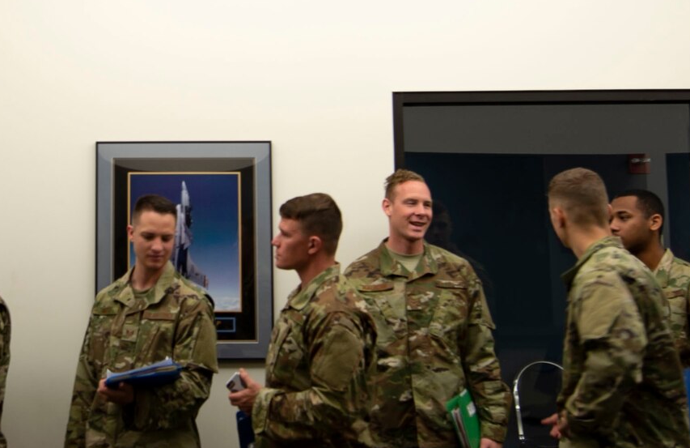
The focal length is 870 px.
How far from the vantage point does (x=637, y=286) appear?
3.04 meters

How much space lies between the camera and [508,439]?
5.32 metres

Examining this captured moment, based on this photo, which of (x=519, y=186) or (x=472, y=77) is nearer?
(x=472, y=77)

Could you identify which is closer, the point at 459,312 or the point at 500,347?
the point at 459,312

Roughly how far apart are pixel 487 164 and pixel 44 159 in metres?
2.50

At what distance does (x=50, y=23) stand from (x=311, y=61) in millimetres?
1267

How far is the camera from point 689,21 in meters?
4.60

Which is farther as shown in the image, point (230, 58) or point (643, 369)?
point (230, 58)

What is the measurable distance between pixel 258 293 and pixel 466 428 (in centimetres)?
122

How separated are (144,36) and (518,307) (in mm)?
2636

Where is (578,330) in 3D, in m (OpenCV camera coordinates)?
(0.75, 0.36, 2.96)

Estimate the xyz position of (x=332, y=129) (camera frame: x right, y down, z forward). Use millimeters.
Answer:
(-72, -448, 4274)

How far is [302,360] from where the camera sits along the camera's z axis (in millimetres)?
2825

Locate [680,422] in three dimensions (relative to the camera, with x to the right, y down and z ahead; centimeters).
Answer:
(112, 68, 307)

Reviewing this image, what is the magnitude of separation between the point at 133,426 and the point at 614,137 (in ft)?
10.9

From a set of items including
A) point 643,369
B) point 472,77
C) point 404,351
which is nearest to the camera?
point 643,369

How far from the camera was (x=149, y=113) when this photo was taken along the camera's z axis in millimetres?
4151

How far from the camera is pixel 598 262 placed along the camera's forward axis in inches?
121

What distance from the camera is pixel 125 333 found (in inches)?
139

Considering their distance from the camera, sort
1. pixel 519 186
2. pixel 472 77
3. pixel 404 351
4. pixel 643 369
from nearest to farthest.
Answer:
pixel 643 369 → pixel 404 351 → pixel 472 77 → pixel 519 186

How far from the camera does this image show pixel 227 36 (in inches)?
167

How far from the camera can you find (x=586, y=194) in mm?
3255

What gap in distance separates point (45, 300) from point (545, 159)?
2.94 meters
